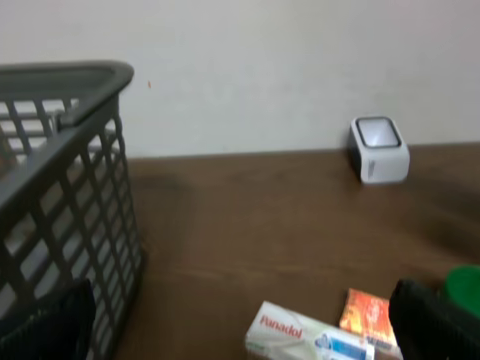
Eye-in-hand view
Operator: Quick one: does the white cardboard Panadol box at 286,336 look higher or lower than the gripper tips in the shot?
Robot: Lower.
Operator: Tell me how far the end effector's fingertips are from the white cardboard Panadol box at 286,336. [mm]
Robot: 287 mm.
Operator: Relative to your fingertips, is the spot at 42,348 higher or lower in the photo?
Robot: Lower.
